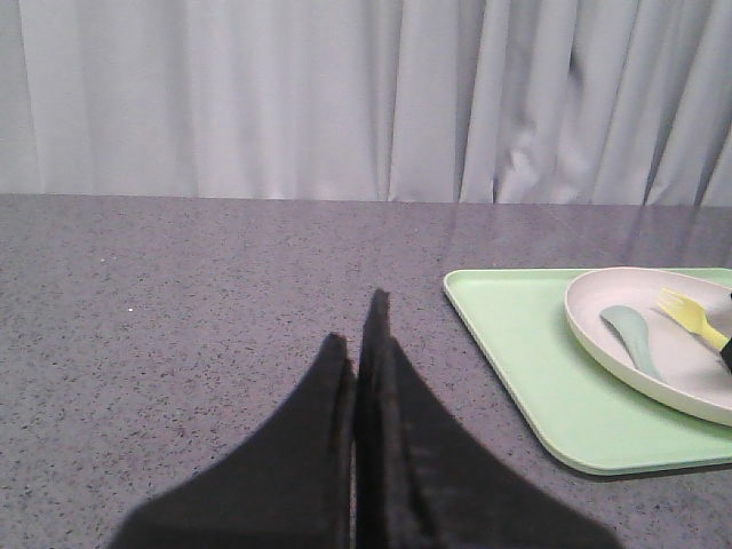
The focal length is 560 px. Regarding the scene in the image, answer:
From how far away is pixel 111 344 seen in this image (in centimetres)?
43.8

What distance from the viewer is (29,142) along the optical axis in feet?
2.20

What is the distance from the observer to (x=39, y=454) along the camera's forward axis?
336mm

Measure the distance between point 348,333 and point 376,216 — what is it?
283 millimetres

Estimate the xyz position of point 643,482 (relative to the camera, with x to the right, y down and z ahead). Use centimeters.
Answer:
(17.5, 14.8, 35.9)

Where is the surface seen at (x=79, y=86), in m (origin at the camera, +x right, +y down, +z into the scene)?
(-0.333, -0.189, 0.655)

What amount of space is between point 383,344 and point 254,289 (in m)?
0.45

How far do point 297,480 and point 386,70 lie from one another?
2.316ft

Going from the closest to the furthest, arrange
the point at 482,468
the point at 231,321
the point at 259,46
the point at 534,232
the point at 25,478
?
the point at 482,468 < the point at 25,478 < the point at 231,321 < the point at 259,46 < the point at 534,232

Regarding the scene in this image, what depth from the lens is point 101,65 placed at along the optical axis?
0.65m

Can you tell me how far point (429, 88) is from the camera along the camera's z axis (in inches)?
28.81

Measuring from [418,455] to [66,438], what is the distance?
35.1cm

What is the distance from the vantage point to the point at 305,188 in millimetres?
771

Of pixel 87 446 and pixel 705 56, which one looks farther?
pixel 705 56

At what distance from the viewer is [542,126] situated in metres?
0.80

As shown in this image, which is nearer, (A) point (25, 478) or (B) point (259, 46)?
(A) point (25, 478)

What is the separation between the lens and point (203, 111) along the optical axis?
2.302ft

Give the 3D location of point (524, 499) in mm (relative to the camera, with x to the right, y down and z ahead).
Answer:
(17, 27, 62)

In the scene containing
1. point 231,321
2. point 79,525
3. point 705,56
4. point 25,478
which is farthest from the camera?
point 705,56

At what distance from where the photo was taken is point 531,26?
2.445 feet

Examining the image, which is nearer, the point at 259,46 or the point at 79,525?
the point at 79,525

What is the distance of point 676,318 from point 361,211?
38.9 centimetres

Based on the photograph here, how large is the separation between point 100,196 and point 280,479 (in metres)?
0.73
